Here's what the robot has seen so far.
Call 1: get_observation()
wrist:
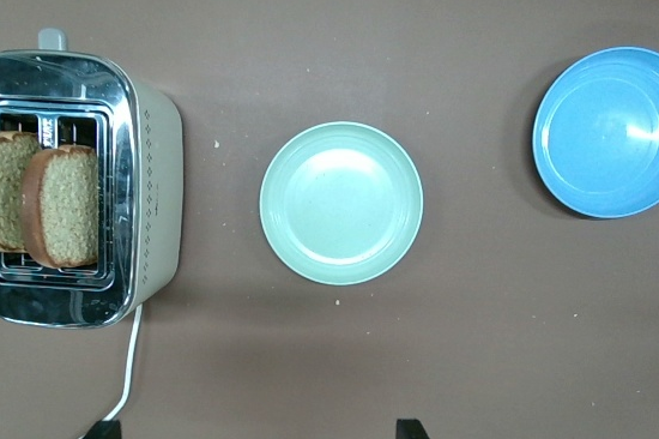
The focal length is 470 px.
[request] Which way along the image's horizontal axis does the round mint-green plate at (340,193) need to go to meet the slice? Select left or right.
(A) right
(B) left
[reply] B
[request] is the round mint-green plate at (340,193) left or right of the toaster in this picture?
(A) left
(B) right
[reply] B
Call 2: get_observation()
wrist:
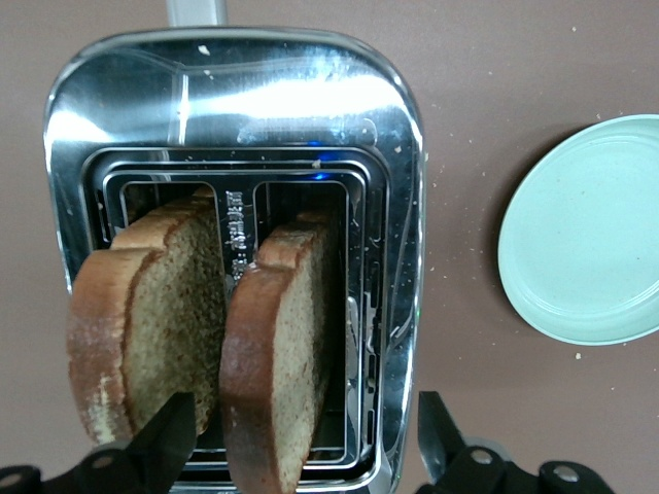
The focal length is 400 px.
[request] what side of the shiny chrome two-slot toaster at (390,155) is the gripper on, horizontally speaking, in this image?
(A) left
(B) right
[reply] A
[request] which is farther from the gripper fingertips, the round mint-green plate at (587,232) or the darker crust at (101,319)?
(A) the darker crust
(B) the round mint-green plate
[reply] B
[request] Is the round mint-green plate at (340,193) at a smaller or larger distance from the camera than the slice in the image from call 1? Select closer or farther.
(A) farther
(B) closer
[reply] A
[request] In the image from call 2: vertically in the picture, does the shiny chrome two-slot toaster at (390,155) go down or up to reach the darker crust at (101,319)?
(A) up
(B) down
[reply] B
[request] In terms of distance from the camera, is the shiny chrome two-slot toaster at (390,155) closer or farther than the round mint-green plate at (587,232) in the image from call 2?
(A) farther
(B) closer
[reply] B
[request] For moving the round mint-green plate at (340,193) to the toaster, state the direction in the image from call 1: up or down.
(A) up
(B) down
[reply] A
